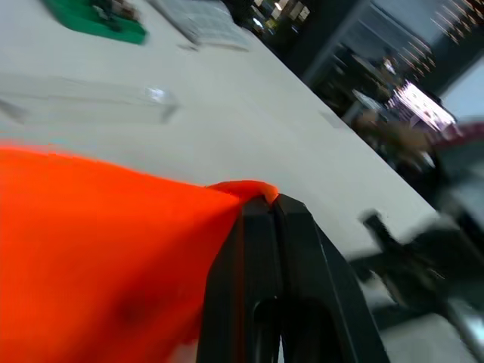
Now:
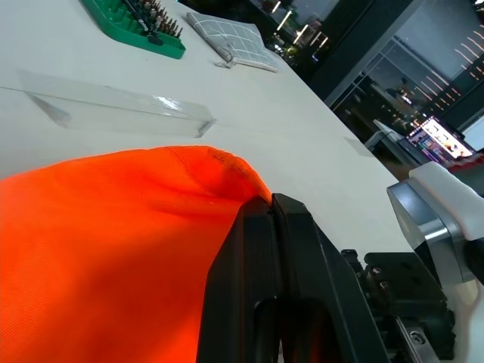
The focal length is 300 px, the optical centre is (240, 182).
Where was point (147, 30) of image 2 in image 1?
[105, 17]
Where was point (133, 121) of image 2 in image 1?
[94, 112]
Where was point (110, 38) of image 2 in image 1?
[68, 28]
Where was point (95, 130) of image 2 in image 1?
[55, 123]
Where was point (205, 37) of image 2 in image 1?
[170, 19]
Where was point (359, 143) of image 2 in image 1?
[335, 116]
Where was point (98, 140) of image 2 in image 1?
[59, 133]
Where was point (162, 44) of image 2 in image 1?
[122, 31]
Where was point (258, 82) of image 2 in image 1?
[227, 62]
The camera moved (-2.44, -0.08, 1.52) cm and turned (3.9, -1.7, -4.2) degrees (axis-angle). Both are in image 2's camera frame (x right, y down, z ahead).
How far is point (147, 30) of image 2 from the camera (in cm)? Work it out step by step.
Same point in image 1: (105, 17)
Lens distortion: small
Without the rotation = (105, 17) rotated by (-3.9, 1.7, 4.2) degrees = (131, 36)
Disparity in x = 131 − 147 = -16 px
Pixels from centre = 131 − 240 = -109 px
Depth = (focal length × move right − pixels from centre × move ahead) / disparity = (300 × (-2.44) − (-109) × 1.52) / (-16) = (-732 − (-165.68)) / (-16) = -566.32 / (-16) = 35.4 cm
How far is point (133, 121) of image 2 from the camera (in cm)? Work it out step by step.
Same point in image 1: (94, 112)
Lens distortion: small
Without the rotation = (94, 112) rotated by (-3.9, 1.7, 4.2) degrees = (111, 124)
Disparity in x = 111 − 133 = -22 px
Pixels from centre = 111 − 240 = -129 px
Depth = (focal length × move right − pixels from centre × move ahead) / disparity = (300 × (-2.44) − (-129) × 1.52) / (-22) = (-732 − (-196.08)) / (-22) = -535.92 / (-22) = 24.4 cm
